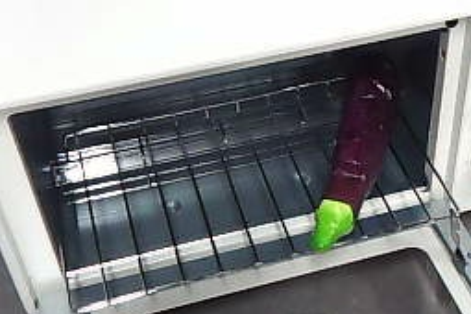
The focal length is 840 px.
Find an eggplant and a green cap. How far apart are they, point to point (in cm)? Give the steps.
Eggplant: pixel (370, 111), depth ≈ 54.1 cm
Green cap: pixel (333, 217), depth ≈ 50.9 cm
Gap across the image ≈ 7.1 cm
Depth gap = 54.1 − 50.9 = 3.2 cm
Straight-line distance = √(gap across the image² + depth gap²) = √(7.1² + 3.2²) = 7.8 cm
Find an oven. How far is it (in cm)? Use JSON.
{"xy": [152, 54], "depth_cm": 45.0}
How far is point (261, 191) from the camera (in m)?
0.63
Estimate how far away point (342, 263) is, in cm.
56.7
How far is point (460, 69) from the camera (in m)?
0.52
